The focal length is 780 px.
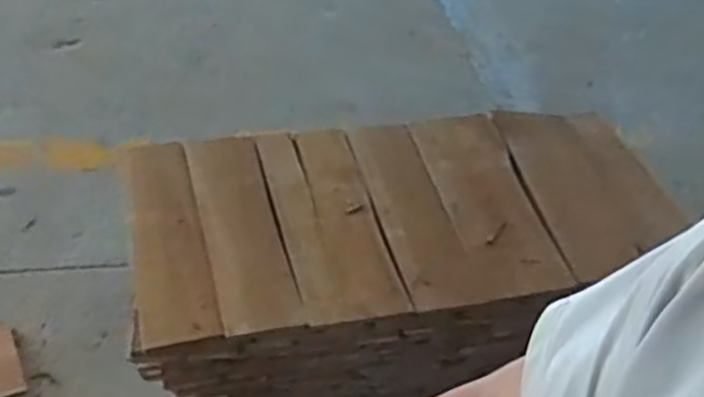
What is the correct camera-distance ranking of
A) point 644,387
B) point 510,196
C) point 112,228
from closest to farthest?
point 644,387 → point 510,196 → point 112,228

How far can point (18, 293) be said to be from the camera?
72.65 inches

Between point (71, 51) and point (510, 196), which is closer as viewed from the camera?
point (510, 196)

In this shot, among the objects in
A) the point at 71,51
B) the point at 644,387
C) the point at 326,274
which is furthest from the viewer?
the point at 71,51

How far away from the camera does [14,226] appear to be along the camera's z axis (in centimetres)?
199.6

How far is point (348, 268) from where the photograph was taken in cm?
142.8

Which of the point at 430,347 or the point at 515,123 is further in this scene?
the point at 515,123

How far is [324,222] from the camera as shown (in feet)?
4.97

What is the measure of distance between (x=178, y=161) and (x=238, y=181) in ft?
0.43

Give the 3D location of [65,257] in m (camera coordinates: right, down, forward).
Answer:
(-0.730, 0.150, 1.956)

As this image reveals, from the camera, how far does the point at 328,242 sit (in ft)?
4.86

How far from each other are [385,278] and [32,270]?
98.9cm

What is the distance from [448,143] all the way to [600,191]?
1.090ft

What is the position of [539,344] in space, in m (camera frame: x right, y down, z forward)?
(0.108, 0.085, 0.453)

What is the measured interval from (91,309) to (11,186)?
50.7cm

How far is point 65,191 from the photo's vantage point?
210.8 cm

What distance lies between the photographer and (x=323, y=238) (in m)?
1.48

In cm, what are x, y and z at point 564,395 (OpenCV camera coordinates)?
(11.0, 10.2, 40.5)

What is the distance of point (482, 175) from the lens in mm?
1627

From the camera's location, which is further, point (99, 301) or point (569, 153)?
point (99, 301)

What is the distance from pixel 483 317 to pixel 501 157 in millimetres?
374

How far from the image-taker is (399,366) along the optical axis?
1497 mm

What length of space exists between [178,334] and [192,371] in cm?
9.5
